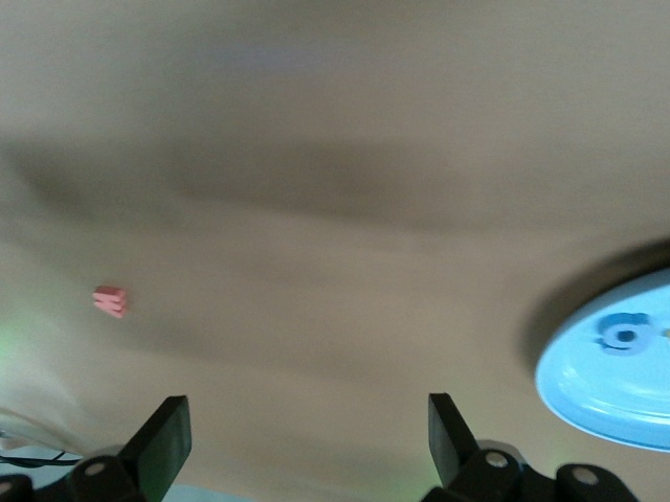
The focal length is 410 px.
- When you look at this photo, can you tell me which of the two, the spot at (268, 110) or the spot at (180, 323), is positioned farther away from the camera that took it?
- The spot at (180, 323).
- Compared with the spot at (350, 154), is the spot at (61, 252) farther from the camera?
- Yep.
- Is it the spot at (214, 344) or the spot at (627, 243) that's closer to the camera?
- The spot at (627, 243).
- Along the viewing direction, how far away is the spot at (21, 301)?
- 39.2 cm.
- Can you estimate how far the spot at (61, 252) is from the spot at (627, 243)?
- 38.5 cm.
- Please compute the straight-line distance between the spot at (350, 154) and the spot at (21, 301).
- 38.0 cm.
